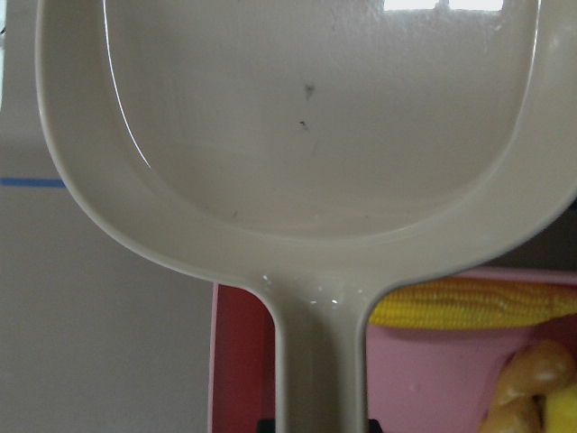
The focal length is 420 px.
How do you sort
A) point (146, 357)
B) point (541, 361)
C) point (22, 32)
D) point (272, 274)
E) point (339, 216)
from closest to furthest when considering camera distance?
1. point (272, 274)
2. point (339, 216)
3. point (541, 361)
4. point (146, 357)
5. point (22, 32)

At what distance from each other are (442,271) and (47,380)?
53.5cm

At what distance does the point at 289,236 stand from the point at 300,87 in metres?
0.069

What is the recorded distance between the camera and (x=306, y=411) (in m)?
0.129

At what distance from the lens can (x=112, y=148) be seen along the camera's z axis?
190mm

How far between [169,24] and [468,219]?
16.1cm

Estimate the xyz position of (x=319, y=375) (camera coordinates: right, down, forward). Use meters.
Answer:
(0.010, 0.049, 0.131)

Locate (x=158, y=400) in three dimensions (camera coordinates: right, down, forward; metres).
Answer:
(-0.146, 0.203, 0.468)

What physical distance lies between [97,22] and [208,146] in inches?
3.13

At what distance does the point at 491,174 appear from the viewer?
17.5 cm

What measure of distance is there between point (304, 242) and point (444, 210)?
0.061 metres

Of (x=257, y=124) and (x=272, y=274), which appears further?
(x=257, y=124)

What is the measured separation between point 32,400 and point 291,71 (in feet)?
1.762

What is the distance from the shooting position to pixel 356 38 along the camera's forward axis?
18.8 cm

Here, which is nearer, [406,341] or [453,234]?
[453,234]

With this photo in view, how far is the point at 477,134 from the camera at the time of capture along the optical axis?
7.07 inches

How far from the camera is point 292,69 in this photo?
7.55 inches

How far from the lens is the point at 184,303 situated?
45.8 cm

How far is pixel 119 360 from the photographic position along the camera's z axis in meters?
0.480

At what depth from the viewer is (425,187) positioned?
181 millimetres

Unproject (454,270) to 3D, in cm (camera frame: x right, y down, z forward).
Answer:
(5.4, 1.7, 13.6)

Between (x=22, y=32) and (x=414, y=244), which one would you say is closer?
(x=414, y=244)

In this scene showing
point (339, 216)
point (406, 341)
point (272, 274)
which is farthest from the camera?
point (406, 341)
